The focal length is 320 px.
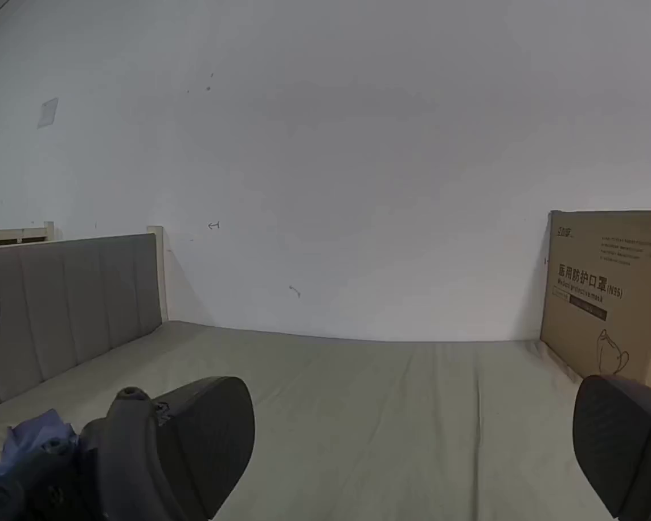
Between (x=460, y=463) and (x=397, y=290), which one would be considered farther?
(x=397, y=290)

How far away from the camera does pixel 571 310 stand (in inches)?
31.21

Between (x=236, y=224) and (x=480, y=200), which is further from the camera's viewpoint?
(x=236, y=224)

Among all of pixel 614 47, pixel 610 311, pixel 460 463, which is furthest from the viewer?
pixel 614 47

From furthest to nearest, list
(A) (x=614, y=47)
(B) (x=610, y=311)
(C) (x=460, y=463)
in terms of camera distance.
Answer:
(A) (x=614, y=47), (B) (x=610, y=311), (C) (x=460, y=463)

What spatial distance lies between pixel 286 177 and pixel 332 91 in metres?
0.348

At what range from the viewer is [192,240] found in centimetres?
124.4

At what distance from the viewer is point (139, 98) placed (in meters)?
1.240

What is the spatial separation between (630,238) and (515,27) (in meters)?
0.918

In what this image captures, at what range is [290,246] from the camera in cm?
115.8

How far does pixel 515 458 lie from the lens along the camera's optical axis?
456mm

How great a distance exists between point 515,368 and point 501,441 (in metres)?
0.374

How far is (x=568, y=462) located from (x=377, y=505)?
354 millimetres

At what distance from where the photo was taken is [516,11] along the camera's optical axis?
837 mm

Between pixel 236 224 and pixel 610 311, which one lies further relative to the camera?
pixel 236 224

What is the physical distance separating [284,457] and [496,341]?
0.846 metres

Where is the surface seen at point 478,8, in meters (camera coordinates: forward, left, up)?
(0.877, -0.519, 0.969)

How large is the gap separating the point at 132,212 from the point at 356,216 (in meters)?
0.996

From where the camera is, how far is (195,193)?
1219mm

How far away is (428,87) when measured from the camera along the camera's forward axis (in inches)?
38.40

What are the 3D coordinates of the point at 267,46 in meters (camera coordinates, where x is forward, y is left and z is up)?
(1.084, 0.272, 0.813)

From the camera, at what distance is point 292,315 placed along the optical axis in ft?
3.906

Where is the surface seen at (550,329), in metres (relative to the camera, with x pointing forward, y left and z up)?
(0.929, -0.772, -0.264)
